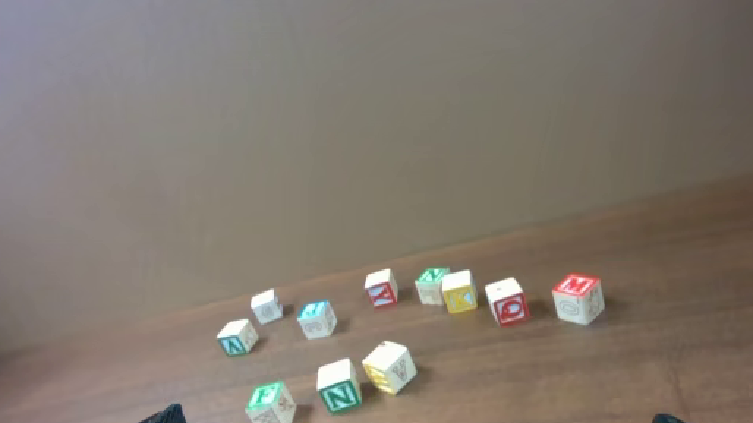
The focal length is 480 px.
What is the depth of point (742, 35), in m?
0.49
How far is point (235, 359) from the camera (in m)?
0.56
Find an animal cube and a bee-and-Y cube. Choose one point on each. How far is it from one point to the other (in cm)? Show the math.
Animal cube: pixel (337, 381), depth ≈ 39.9 cm
Bee-and-Y cube: pixel (388, 366), depth ≈ 39.7 cm
Gap across the image ≈ 4.5 cm
Depth gap = 39.9 - 39.7 = 0.2 cm
Total distance = √(gap across the image² + depth gap²) = √(4.5² + 0.2²) = 4.5 cm
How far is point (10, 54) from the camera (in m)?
0.60
